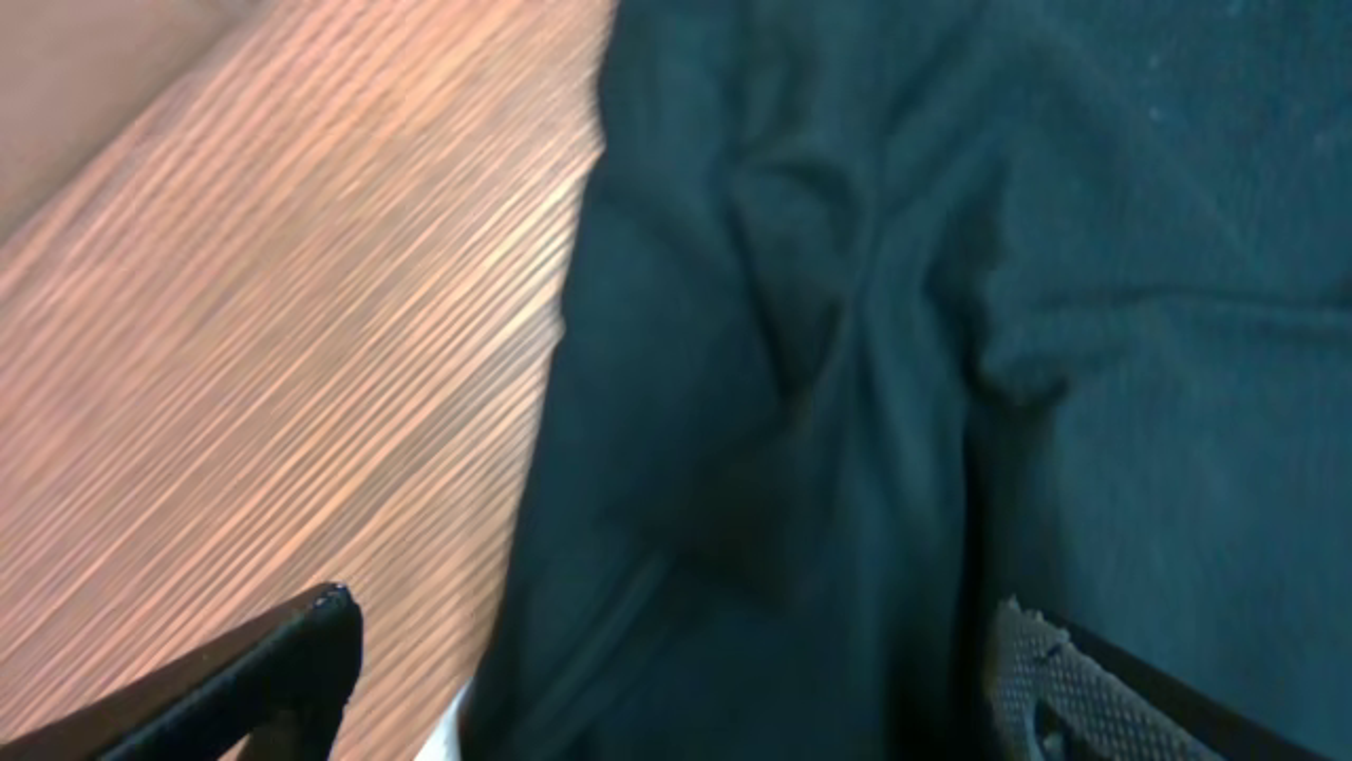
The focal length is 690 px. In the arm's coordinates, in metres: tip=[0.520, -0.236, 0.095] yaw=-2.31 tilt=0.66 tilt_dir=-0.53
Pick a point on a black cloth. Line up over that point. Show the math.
Black cloth: at (951, 373)
Going straight down, the gripper lands at: (730, 568)
Gap right in the image: about 0.062 m
Gap up in the image: about 0.054 m
Image right, in the arm's axes = (cos(yaw), sin(yaw)) = (cos(-2.31), sin(-2.31)) = (-0.674, -0.739)
Image up, in the arm's axes = (-sin(yaw), cos(yaw)) = (0.739, -0.674)
Move = gap right * image right + gap up * image up = 0.062 * (-0.674, -0.739) + 0.054 * (0.739, -0.674) = (-0.002, -0.082) m
Goal = tip + move = (0.520, -0.236) + (-0.002, -0.082) = (0.518, -0.318) m
Length of the move = sqrt((-0.002)^2 + (-0.082)^2) = 0.082 m
Lined up to begin with (within 0.02 m)? 0.082 >= 0.02, so no
